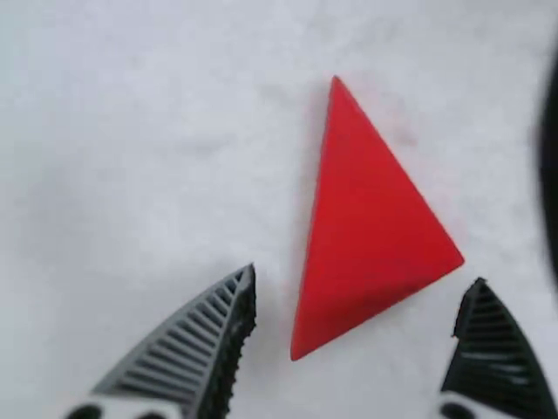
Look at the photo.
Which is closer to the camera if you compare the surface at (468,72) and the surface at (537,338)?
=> the surface at (468,72)
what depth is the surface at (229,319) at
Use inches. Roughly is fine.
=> 4 inches
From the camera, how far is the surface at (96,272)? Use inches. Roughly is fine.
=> 6 inches
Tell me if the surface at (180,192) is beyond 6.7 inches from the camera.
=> no
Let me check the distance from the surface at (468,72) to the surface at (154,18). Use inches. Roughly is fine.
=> 4 inches
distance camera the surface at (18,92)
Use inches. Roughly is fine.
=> 5 inches
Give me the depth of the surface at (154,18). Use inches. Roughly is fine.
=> 4 inches
